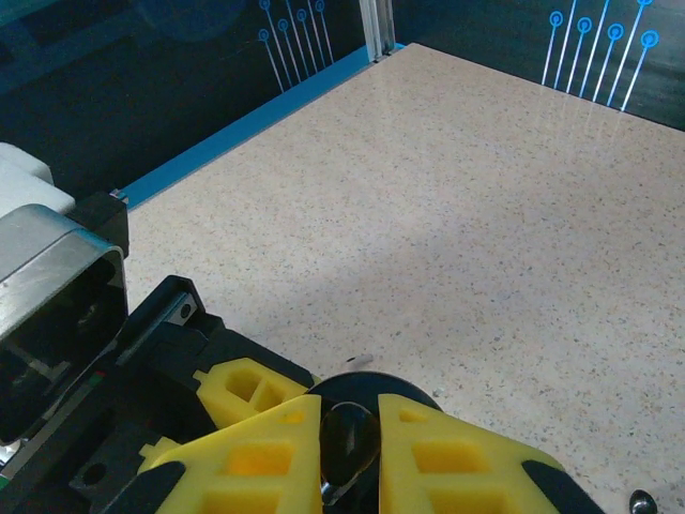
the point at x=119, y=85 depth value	22.1 inches
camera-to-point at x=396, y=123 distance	23.0 inches
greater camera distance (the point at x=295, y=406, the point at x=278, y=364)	The point at x=278, y=364
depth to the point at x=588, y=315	14.1 inches
